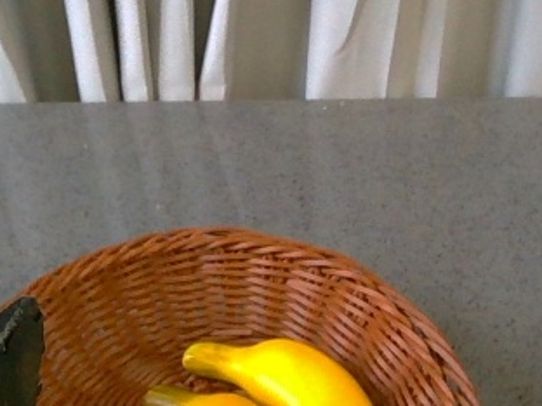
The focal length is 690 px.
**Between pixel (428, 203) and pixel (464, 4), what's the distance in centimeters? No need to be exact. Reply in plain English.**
Roughly 20 centimeters.

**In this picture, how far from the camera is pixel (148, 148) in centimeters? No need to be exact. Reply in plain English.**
That's 58 centimeters.

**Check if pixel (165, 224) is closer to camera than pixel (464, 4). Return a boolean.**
true

